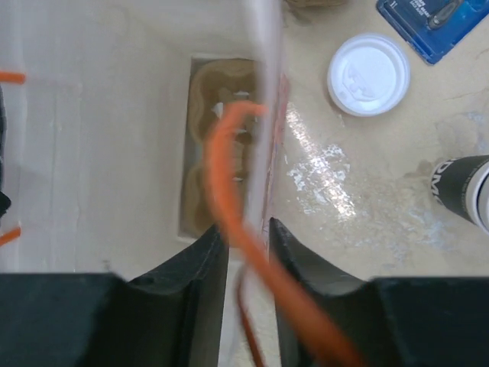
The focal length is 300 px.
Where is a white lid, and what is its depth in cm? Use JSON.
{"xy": [369, 74], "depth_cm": 35.3}
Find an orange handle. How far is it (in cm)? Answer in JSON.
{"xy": [322, 336], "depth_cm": 5.4}
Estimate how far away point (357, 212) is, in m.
0.40
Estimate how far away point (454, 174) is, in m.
0.33
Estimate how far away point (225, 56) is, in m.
0.38
